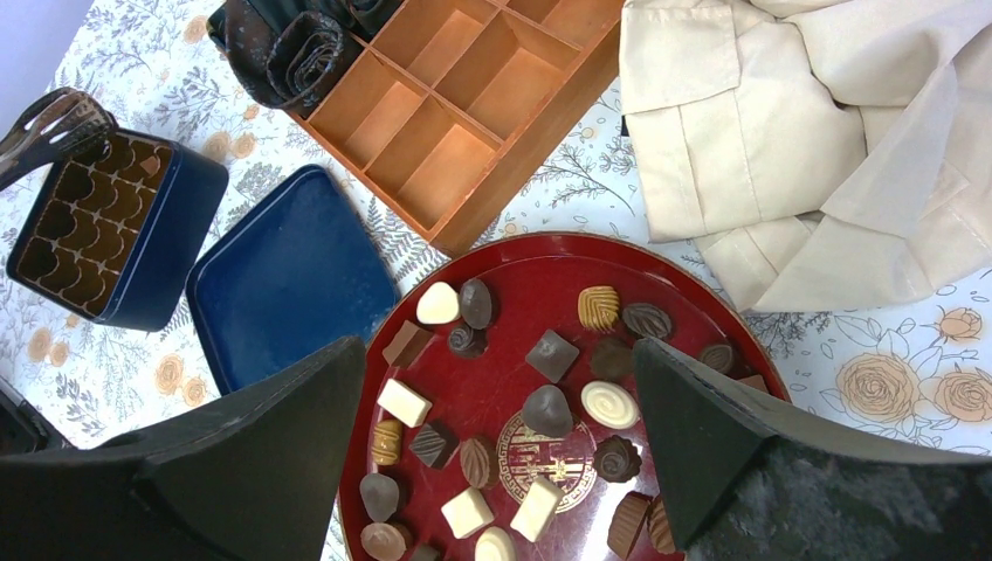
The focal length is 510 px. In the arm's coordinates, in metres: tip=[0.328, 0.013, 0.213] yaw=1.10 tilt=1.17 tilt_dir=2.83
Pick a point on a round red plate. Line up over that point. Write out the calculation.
Round red plate: pixel (535, 269)
Spot straight below the gripper: (603, 390)
Gap right in the picture ≈ -0.046 m
Gap up in the picture ≈ 0.088 m
Picture right, in the arm's axes = (cos(yaw), sin(yaw)) = (cos(1.10), sin(1.10)) = (0.454, 0.891)
Picture up, in the arm's axes = (-sin(yaw), cos(yaw)) = (-0.891, 0.454)
Move = gap right · picture right + gap up · picture up = -0.046 · (0.454, 0.891) + 0.088 · (-0.891, 0.454) = (-0.099, -0.001) m
Goal = tip + move = (0.328, 0.013) + (-0.099, -0.001) = (0.229, 0.012) m
Distance to move = √((-0.099)² + (-0.001)²) = 0.099 m
Already lined up (within 0.02 m)? 0.099 ≥ 0.02, so no
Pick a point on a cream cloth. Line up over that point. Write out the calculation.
Cream cloth: pixel (811, 116)
Spot straight below the gripper: (603, 390)
Gap right in the picture ≈ 0.132 m
Gap up in the picture ≈ 0.148 m
Picture right, in the arm's axes = (cos(yaw), sin(yaw)) = (cos(1.10), sin(1.10)) = (0.454, 0.891)
Picture up, in the arm's axes = (-sin(yaw), cos(yaw)) = (-0.891, 0.454)
Move = gap right · picture right + gap up · picture up = 0.132 · (0.454, 0.891) + 0.148 · (-0.891, 0.454) = (-0.072, 0.185) m
Goal = tip + move = (0.328, 0.013) + (-0.072, 0.185) = (0.256, 0.198) m
Distance to move = √((-0.072)² + 0.185²) = 0.199 m
Already lined up (within 0.02 m)? 0.199 ≥ 0.02, so no
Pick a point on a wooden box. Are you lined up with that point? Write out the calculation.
Wooden box: pixel (469, 87)
Spot straight below the gripper: (603, 390)
Gap right in the picture ≈ -0.094 m
Gap up in the picture ≈ 0.245 m
Picture right, in the arm's axes = (cos(yaw), sin(yaw)) = (cos(1.10), sin(1.10)) = (0.454, 0.891)
Picture up, in the arm's axes = (-sin(yaw), cos(yaw)) = (-0.891, 0.454)
Move = gap right · picture right + gap up · picture up = -0.094 · (0.454, 0.891) + 0.245 · (-0.891, 0.454) = (-0.261, 0.027) m
Goal = tip + move = (0.328, 0.013) + (-0.261, 0.027) = (0.067, 0.040) m
Distance to move = √((-0.261)² + 0.027²) = 0.262 m
Lined up (within 0.02 m)? 0.262 ≥ 0.02, so no
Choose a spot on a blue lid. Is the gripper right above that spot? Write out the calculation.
Blue lid: pixel (290, 289)
Spot straight below the gripper: (603, 390)
Gap right in the picture ≈ -0.274 m
Gap up in the picture ≈ 0.095 m
Picture right, in the arm's axes = (cos(yaw), sin(yaw)) = (cos(1.10), sin(1.10)) = (0.454, 0.891)
Picture up, in the arm's axes = (-sin(yaw), cos(yaw)) = (-0.891, 0.454)
Move = gap right · picture right + gap up · picture up = -0.274 · (0.454, 0.891) + 0.095 · (-0.891, 0.454) = (-0.209, -0.201) m
Goal = tip + move = (0.328, 0.013) + (-0.209, -0.201) = (0.119, -0.188) m
Distance to move = √((-0.209)² + (-0.201)²) = 0.290 m
Lined up (within 0.02 m)? 0.290 ≥ 0.02, so no
